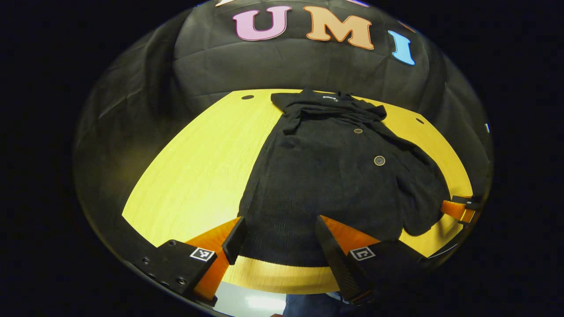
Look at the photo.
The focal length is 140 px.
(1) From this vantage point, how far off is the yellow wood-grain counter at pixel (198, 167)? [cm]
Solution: 23.1 centimeters
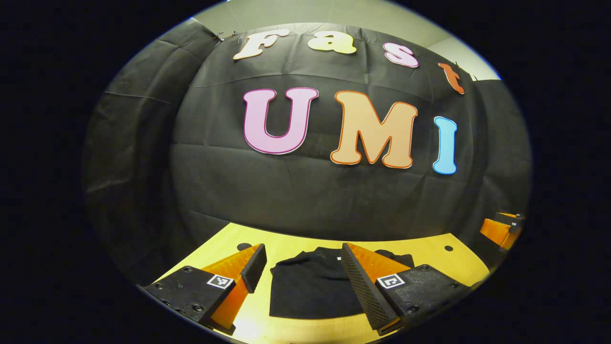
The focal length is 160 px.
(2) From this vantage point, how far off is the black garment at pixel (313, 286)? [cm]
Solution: 27.7 centimeters
